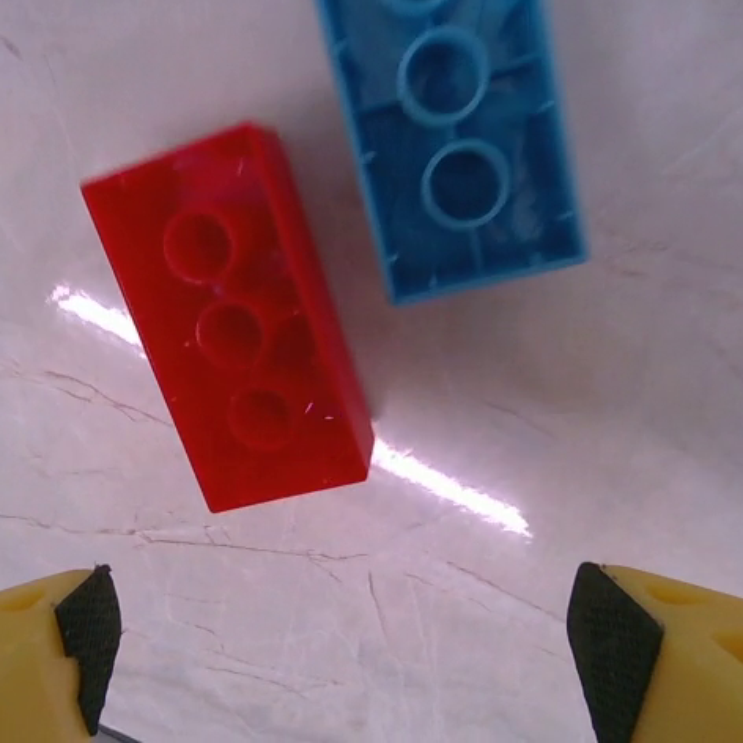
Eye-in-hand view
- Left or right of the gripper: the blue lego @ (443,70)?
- Right.
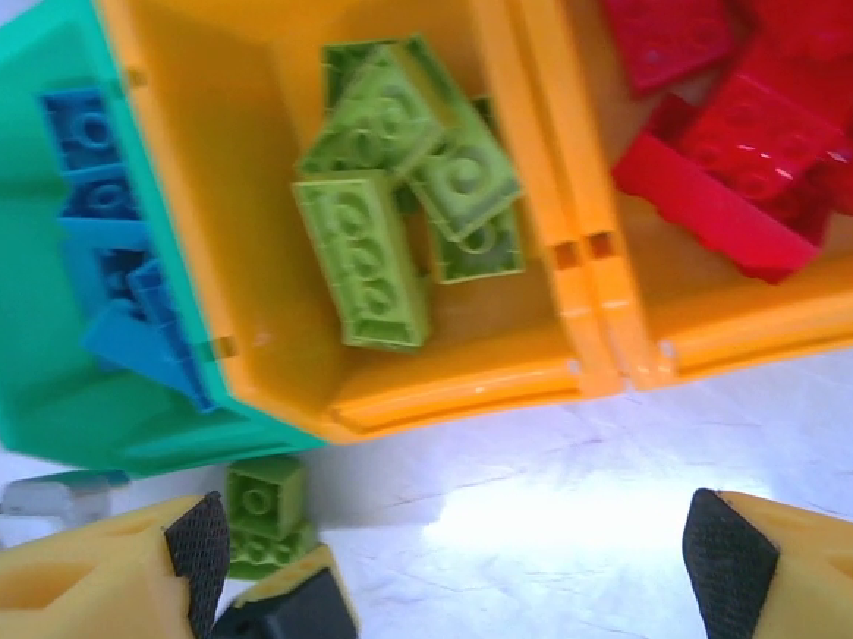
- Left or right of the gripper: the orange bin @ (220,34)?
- Left.
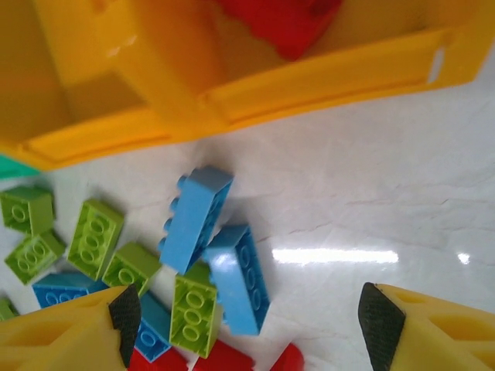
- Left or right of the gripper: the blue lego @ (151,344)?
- Left.
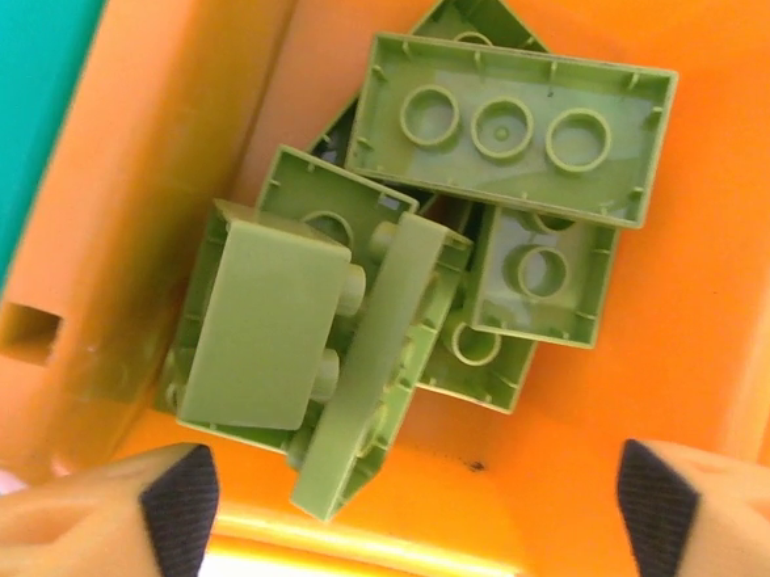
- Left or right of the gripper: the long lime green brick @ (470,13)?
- Right.
